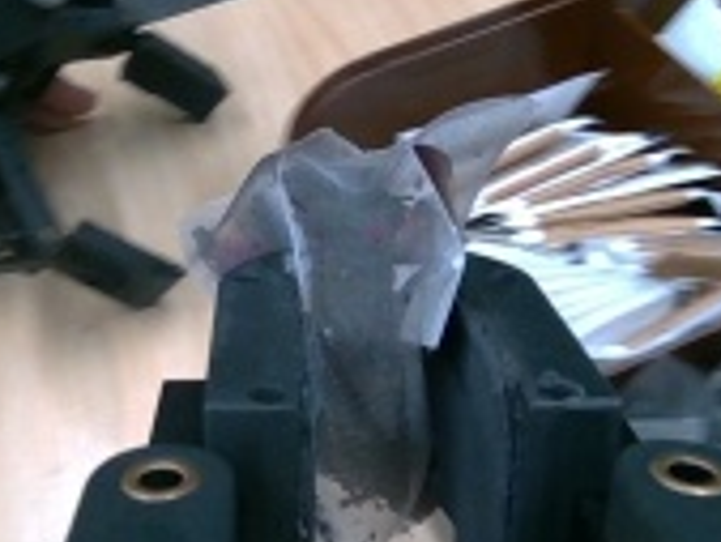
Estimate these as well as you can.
Pixel (x=659, y=343) lies at roughly 226 mm from the camera.
The camera's distance to the tray at (x=454, y=40) comes out to 297 mm.
The depth of pixel (x=236, y=96) is 384 mm.
The depth of pixel (x=347, y=78) is 288 mm.
